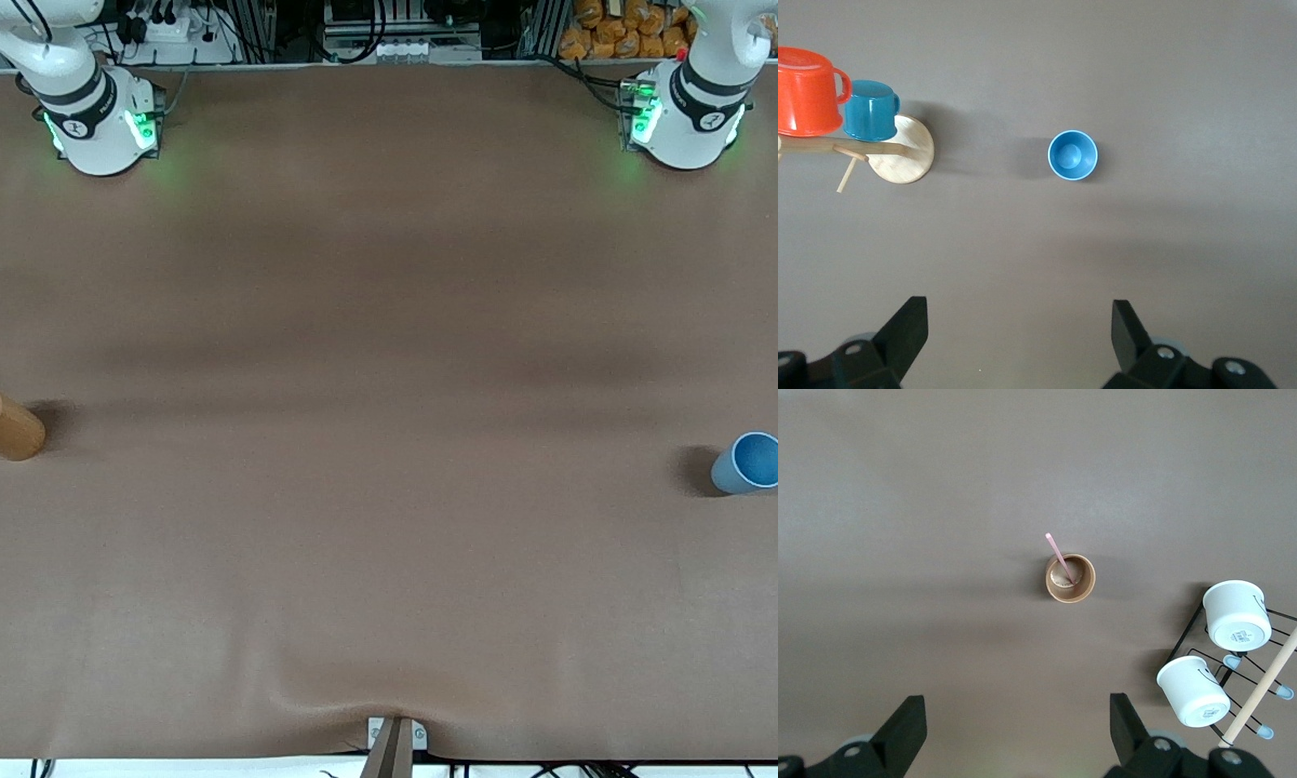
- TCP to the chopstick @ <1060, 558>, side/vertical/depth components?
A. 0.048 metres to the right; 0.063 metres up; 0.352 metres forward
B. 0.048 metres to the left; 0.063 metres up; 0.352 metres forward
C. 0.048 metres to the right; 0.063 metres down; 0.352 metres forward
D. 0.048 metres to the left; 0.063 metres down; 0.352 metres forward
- A
